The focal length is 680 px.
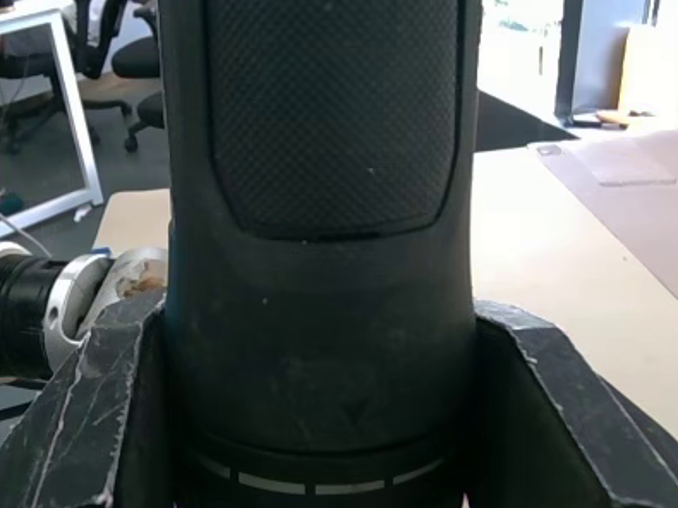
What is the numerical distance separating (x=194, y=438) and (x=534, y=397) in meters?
0.037

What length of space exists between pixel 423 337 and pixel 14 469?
4.2cm

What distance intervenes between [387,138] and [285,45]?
1.3cm

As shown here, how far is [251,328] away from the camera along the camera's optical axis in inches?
2.75

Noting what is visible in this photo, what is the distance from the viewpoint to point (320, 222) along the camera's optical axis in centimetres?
6.5

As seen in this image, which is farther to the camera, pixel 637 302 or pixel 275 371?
pixel 637 302

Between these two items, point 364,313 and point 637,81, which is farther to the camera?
point 637,81

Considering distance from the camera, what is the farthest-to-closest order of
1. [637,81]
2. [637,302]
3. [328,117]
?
1. [637,81]
2. [637,302]
3. [328,117]

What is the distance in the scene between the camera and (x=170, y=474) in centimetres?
7.9

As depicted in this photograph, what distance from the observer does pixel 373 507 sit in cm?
7.6

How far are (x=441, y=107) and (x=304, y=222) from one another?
0.017 meters

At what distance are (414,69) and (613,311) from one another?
1.325 ft

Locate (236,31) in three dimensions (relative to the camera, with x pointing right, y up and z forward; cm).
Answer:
(-0.9, 2.0, 6.1)

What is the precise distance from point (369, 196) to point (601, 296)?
1.362 ft

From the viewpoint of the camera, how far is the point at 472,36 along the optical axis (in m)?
0.068

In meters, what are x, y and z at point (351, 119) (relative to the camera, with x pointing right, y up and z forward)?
(0.001, 0.012, 0.063)

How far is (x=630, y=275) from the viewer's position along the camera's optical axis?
1.526ft

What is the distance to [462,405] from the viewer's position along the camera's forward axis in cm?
8.1

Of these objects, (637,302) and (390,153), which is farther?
(637,302)

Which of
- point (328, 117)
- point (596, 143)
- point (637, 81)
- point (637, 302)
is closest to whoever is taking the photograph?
point (328, 117)

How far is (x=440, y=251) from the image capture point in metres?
0.071

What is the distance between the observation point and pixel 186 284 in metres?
0.072

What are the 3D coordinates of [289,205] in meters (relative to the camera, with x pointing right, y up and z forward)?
(-0.005, 0.005, 0.065)
